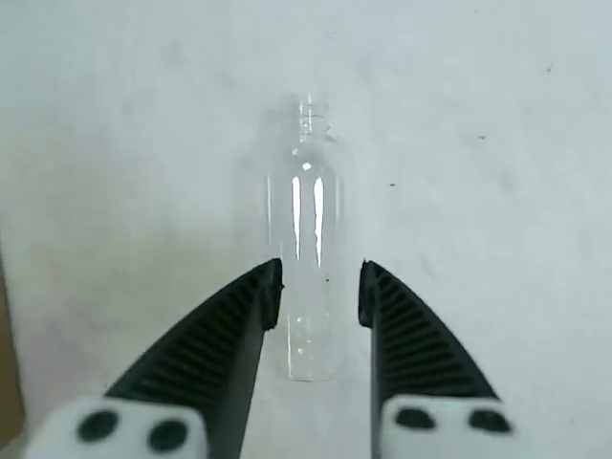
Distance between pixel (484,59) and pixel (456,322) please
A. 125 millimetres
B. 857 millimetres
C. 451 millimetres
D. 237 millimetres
A. 125 millimetres
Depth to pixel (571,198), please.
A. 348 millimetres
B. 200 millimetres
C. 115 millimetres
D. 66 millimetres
B. 200 millimetres
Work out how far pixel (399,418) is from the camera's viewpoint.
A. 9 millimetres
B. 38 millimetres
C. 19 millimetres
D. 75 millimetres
D. 75 millimetres
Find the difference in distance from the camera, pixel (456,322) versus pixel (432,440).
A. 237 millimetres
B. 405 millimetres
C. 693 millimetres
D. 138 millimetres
D. 138 millimetres
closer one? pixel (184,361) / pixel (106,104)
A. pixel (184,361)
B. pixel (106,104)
A. pixel (184,361)
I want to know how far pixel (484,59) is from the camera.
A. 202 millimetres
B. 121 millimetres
A. 202 millimetres
